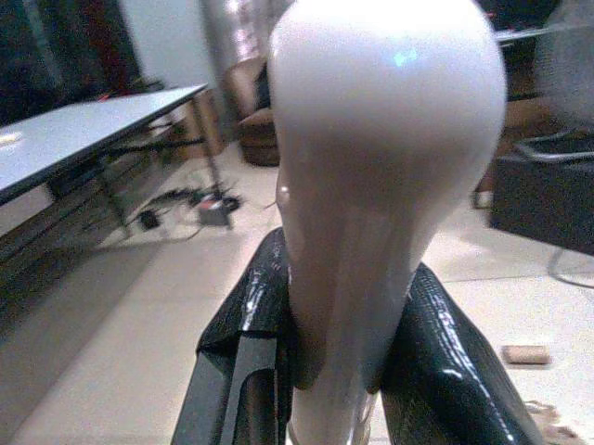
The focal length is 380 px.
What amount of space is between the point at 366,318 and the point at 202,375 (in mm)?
27

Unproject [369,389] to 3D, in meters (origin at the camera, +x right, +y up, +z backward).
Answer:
(0.013, -0.032, -0.073)

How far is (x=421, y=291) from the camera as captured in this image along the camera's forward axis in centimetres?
6.6

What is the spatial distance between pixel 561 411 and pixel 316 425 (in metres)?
1.006

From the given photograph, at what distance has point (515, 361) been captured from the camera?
3.009ft

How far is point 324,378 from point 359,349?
11 mm

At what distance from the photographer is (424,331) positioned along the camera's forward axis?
2.36 inches

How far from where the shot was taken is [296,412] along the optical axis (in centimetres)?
8.1

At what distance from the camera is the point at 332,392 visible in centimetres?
7.1

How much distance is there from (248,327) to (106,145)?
96.2 cm

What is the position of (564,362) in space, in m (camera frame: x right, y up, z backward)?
(0.634, -0.334, -0.909)

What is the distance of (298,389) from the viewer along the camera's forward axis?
0.245ft

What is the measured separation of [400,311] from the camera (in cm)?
6.2

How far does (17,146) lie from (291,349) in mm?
1092

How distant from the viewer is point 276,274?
65 millimetres

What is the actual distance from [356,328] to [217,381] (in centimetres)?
2.3

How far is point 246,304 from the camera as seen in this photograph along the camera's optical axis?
0.062 metres

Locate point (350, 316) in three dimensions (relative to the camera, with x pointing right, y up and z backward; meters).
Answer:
(0.007, -0.014, -0.057)
